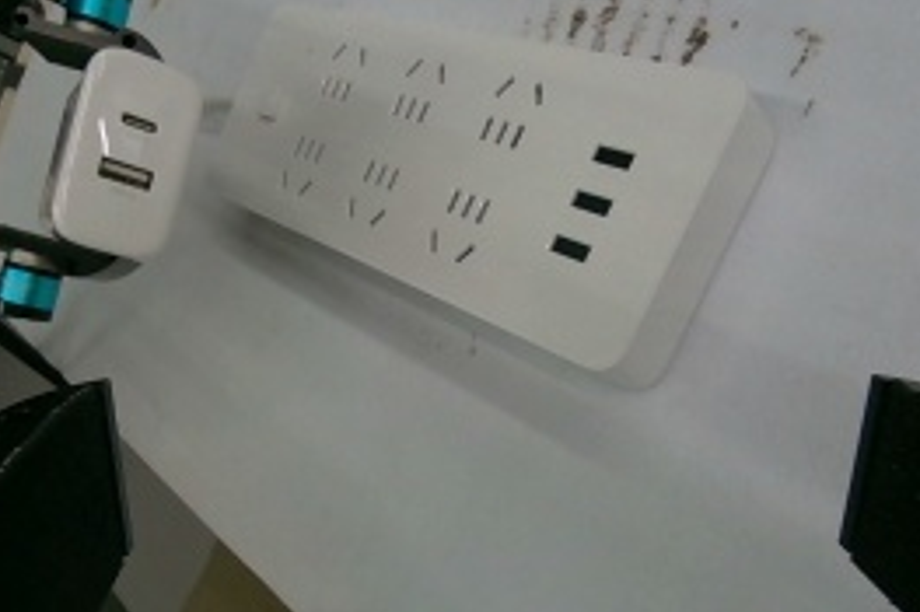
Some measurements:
the white power strip breadth: 8.3 cm
